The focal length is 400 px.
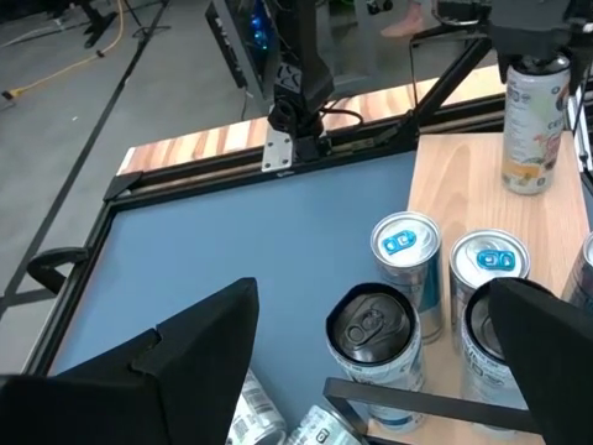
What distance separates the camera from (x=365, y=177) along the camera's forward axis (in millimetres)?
624

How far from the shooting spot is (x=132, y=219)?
2.372ft

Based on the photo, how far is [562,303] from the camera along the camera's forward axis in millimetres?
81

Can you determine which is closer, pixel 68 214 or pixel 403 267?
pixel 403 267

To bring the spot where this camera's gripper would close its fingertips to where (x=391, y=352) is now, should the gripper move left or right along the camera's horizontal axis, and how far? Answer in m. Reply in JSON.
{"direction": "right", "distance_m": 0.032}

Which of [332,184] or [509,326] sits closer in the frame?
[509,326]

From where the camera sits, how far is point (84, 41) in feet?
13.532

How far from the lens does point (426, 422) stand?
32.7 centimetres

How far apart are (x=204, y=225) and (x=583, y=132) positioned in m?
0.565

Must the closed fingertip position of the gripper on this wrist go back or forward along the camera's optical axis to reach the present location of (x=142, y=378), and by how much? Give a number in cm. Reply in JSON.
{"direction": "back", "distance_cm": 4.8}

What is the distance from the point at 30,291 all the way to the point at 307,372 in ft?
6.574

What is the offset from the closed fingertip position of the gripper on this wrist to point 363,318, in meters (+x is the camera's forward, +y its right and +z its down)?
(0.130, 0.019, 0.038)

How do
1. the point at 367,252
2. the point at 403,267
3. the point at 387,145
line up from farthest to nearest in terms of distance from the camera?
the point at 387,145
the point at 367,252
the point at 403,267

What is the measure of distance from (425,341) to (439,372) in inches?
1.17

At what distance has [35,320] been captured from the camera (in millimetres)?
1854

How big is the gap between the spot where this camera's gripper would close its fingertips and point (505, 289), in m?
0.033

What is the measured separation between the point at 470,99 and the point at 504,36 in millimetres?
408

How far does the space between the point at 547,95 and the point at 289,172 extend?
0.406 meters

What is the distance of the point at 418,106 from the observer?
0.601 m

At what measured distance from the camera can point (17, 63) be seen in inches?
165.01

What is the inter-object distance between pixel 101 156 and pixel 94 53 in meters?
1.928

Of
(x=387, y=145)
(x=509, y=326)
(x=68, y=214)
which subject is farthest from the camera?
(x=68, y=214)

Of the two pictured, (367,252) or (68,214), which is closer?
(367,252)

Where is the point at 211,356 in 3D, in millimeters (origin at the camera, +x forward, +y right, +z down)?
(79, -16, 26)

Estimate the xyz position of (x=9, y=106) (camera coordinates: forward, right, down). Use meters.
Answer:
(3.682, -2.451, -0.993)

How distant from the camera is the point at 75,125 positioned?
3057mm

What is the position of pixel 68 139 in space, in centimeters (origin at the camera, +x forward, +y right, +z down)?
(294.8, -157.6, -58.1)
